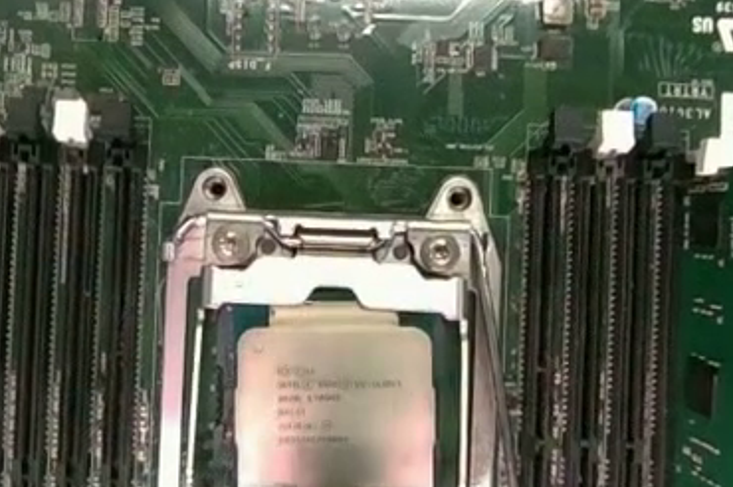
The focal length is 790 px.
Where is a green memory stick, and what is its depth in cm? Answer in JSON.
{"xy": [704, 418], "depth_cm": 16.0}
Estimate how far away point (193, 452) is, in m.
0.178
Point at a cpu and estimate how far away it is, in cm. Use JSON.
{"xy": [331, 406], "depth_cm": 17.1}
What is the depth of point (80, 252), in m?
0.179
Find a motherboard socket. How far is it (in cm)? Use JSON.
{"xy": [187, 379], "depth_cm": 17.8}
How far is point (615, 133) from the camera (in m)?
0.162
